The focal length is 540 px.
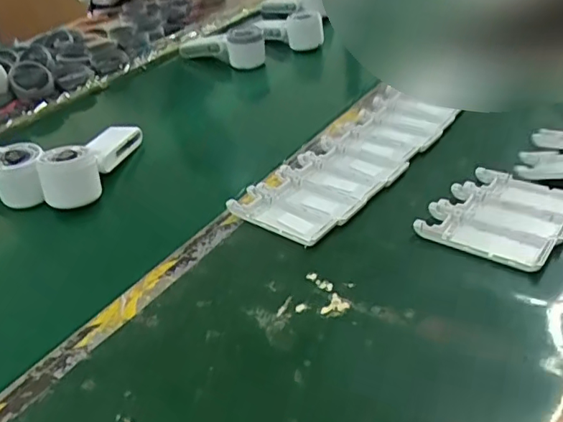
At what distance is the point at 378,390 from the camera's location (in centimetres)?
34.4

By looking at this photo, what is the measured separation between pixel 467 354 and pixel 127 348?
0.238 metres

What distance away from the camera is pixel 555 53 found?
1.844 feet

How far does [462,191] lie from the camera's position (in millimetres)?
507

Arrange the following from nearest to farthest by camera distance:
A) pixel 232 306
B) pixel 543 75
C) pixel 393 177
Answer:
1. pixel 232 306
2. pixel 393 177
3. pixel 543 75

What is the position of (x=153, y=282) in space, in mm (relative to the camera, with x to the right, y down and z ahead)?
(-109, 61, 461)

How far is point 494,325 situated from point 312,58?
0.743m

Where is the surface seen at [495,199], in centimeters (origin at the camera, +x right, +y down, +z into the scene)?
(19.4, -1.0, 49.5)

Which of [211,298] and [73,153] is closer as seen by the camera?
[211,298]

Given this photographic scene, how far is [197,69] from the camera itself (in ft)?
3.332

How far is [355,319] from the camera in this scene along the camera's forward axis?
405 mm

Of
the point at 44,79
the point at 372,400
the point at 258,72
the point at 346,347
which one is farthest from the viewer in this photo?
the point at 258,72

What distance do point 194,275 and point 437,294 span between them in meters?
0.198

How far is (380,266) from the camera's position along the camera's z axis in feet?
1.469

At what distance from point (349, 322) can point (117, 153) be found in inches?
15.24

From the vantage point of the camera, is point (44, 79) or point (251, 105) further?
point (251, 105)

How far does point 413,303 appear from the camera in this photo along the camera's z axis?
16.17 inches

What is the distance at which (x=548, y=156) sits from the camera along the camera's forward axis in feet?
1.753

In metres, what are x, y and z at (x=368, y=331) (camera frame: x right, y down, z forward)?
(0.062, 0.087, 0.393)

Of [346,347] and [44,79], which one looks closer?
[346,347]

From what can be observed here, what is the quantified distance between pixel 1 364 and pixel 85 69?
730 mm

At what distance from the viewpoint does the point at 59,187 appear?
57.4 cm

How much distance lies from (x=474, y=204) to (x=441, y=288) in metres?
0.110
